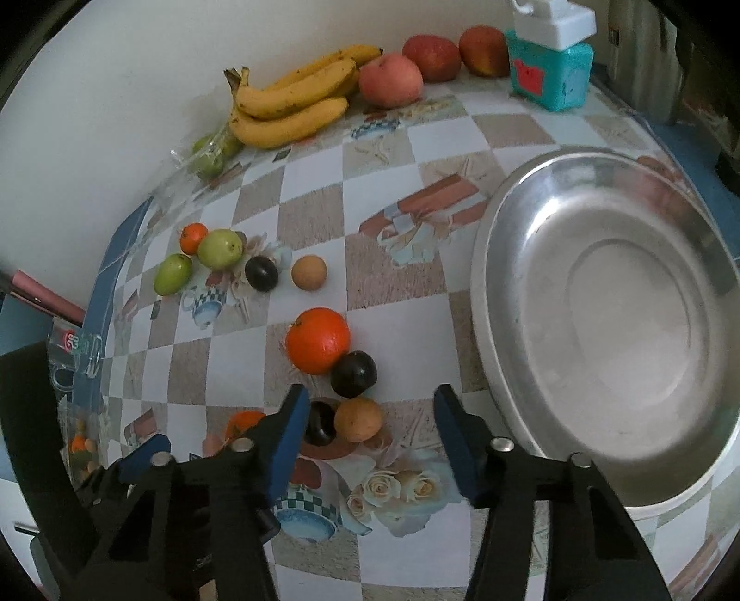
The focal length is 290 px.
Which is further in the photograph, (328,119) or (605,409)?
(328,119)

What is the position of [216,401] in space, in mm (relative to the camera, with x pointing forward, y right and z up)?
(204, -126, -68)

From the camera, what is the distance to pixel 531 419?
129 mm

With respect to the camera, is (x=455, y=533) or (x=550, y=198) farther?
(x=550, y=198)

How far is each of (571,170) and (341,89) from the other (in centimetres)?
26.8

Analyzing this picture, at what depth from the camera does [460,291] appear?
0.555 ft

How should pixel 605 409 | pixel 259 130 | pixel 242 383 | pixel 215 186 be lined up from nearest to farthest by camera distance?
pixel 605 409 < pixel 242 383 < pixel 259 130 < pixel 215 186

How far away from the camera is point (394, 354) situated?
0.170 m

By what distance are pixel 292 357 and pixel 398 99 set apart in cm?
28.2

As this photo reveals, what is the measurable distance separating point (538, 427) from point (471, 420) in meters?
0.074

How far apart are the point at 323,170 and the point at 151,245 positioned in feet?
1.040

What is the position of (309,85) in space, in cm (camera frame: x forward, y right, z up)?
(23.8, -6.8, 26.5)

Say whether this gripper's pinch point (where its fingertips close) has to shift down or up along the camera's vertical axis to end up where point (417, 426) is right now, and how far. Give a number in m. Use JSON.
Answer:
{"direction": "down", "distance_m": 0.025}

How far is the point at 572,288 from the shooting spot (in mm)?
144

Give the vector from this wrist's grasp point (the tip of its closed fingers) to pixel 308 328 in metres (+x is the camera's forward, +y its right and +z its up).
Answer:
(0.027, -0.035, 0.031)

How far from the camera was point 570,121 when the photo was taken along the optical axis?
0.182 m

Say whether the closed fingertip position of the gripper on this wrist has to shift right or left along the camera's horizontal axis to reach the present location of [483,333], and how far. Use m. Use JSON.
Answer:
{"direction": "right", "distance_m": 0.052}

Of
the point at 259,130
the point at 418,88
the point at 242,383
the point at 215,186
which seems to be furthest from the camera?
the point at 215,186

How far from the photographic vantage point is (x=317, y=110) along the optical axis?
0.259 metres

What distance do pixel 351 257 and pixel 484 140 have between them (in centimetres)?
16.2

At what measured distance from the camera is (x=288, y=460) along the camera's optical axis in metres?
0.082

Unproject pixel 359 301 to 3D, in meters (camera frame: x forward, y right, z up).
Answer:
(0.190, -0.006, 0.012)

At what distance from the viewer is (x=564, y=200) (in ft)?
0.518

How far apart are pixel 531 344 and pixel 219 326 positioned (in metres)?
0.242

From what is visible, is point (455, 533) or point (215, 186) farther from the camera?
point (215, 186)

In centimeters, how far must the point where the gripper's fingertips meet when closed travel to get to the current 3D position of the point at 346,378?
2.6

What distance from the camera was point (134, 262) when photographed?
1.158 ft
